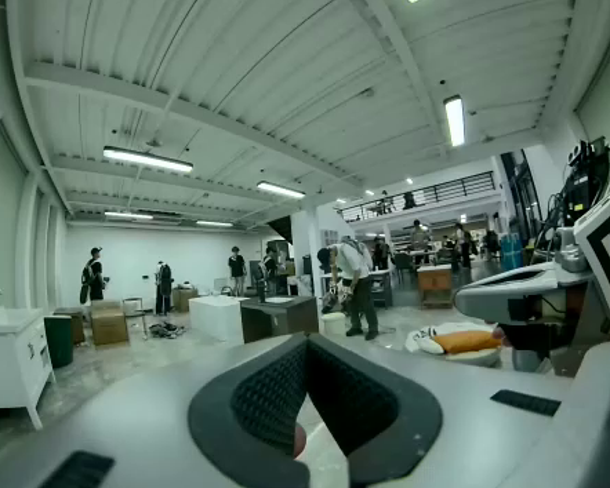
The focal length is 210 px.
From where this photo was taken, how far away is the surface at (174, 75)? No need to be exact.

The surface at (174, 75) sits 1.4 m from the camera.

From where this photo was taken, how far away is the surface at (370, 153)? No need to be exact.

The surface at (370, 153) sits 3.4 m from the camera.

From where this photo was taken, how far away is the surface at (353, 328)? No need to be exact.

The surface at (353, 328) sits 2.9 m from the camera.

